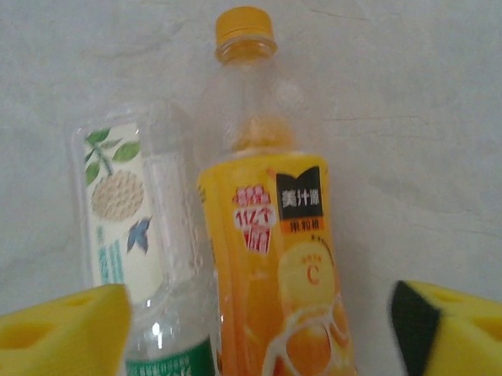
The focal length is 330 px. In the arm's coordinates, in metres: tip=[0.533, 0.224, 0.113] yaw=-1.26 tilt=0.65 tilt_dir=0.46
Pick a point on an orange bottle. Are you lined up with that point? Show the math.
Orange bottle: pixel (272, 250)
Where the gripper would land if lowered straight down: (270, 283)
Offset right in the picture ≈ 0.002 m
Offset up in the picture ≈ 0.012 m
Picture right, in the arm's axes = (cos(yaw), sin(yaw)) = (cos(-1.26), sin(-1.26)) = (0.306, -0.952)
Picture up, in the arm's axes = (-sin(yaw), cos(yaw)) = (0.952, 0.306)
Move = offset right · picture right + offset up · picture up = 0.002 · (0.306, -0.952) + 0.012 · (0.952, 0.306) = (0.012, 0.002) m
New position = tip + move = (0.533, 0.224) + (0.012, 0.002) = (0.545, 0.226) m
Length of the move = √(0.012² + 0.002²) = 0.012 m
Lined up (within 0.02 m)? 0.012 < 0.02, so yes
